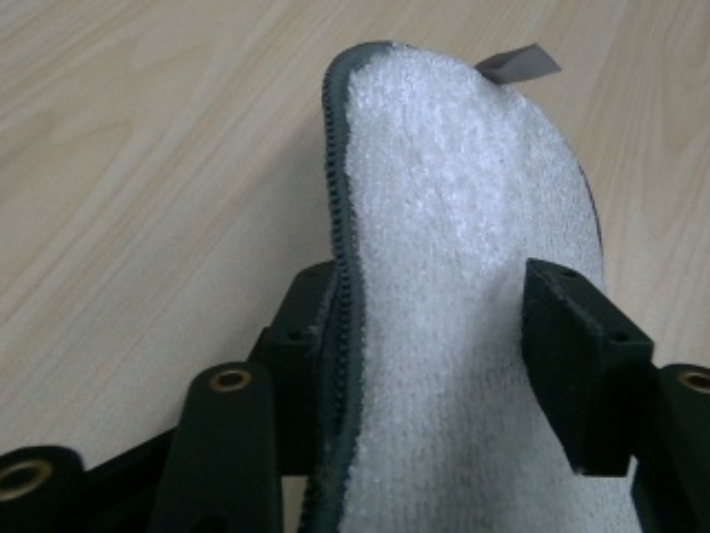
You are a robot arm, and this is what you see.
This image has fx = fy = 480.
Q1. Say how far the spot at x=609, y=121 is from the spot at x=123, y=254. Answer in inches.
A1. The actual distance between the spot at x=609, y=121 and the spot at x=123, y=254 is close to 6.9 inches.

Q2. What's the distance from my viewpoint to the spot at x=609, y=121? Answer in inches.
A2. In this image, the depth of the spot at x=609, y=121 is roughly 7.0 inches.

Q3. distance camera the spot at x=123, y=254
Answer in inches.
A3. The camera is separated from the spot at x=123, y=254 by 5.5 inches.

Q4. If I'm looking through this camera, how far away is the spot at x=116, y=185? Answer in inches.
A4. From the lens, the spot at x=116, y=185 is about 5.9 inches away.

